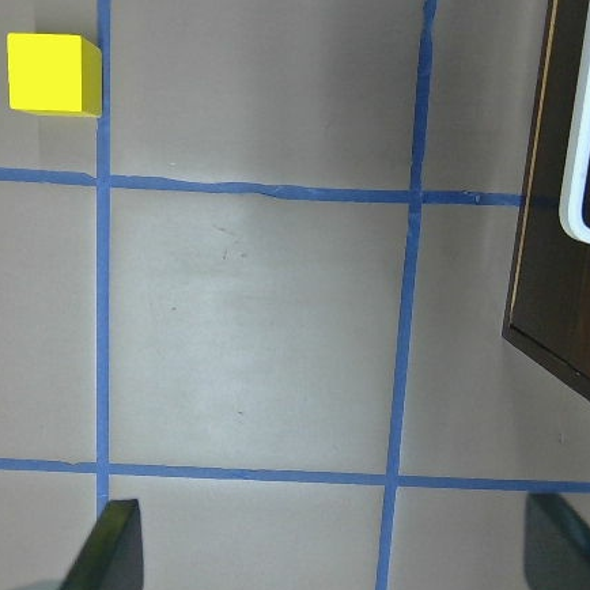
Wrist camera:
(1) If the block at (53, 75) were slid left in the camera's view with the gripper held still, would the two get closer?
A: no
B: yes
Solution: A
(2) Would a gripper nudging the block at (53, 75) straight to the image's vertical midline push it left or right?
A: left
B: right
Solution: B
